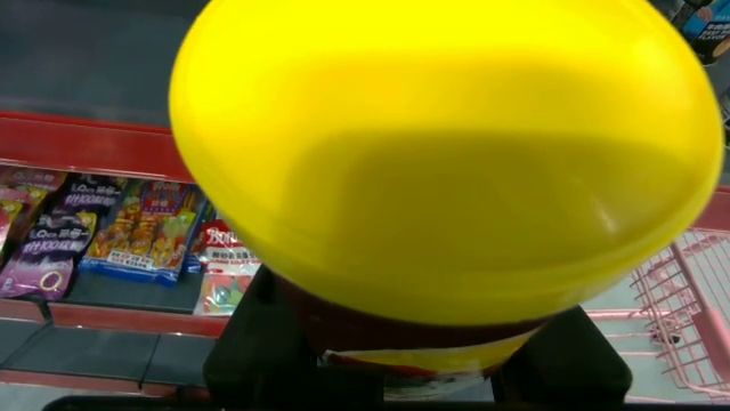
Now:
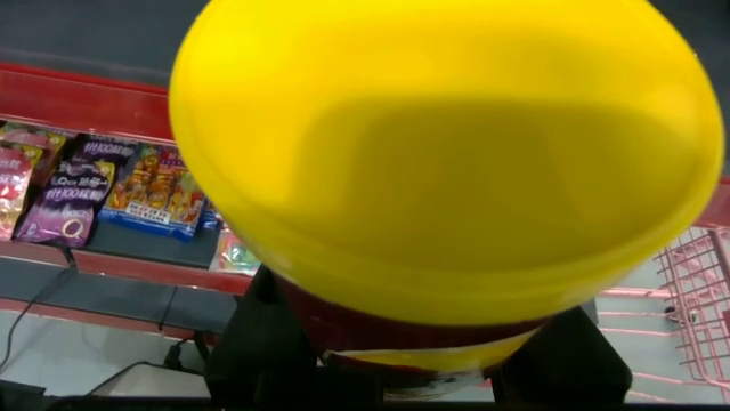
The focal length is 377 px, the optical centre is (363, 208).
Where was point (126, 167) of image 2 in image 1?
[108, 216]
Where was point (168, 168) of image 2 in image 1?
[151, 215]
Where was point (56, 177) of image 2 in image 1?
[35, 230]
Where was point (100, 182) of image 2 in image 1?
[81, 232]
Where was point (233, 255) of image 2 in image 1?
[217, 297]
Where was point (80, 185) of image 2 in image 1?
[60, 237]
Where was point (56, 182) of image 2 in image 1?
[35, 235]
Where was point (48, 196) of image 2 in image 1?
[26, 250]
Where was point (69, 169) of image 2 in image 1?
[49, 222]
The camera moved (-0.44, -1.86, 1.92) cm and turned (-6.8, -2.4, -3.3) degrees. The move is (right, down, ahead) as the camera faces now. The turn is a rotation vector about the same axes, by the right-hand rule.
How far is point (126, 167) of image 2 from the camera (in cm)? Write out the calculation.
In image 1: (108, 216)
Lens distortion: small
Without the rotation = (108, 216) rotated by (6.8, 2.4, 3.3) degrees = (130, 158)
Disparity in y = 158 - 167 = -9 px, too small to triangulate
Estimated depth: about 65.0 cm
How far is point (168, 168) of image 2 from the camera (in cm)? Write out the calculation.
In image 1: (151, 215)
Lens distortion: small
Without the rotation = (151, 215) rotated by (6.8, 2.4, 3.3) degrees = (171, 159)
Disparity in y = 159 - 168 = -9 px, too small to triangulate
Estimated depth: about 64.9 cm
